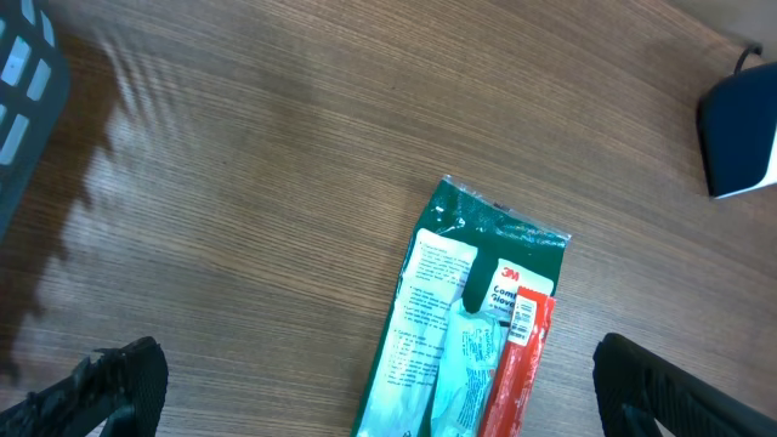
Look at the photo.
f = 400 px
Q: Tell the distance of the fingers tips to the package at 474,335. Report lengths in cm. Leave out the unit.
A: 20.9
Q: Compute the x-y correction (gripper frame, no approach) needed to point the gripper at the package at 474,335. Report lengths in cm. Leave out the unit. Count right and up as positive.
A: (6.2, -13.1)
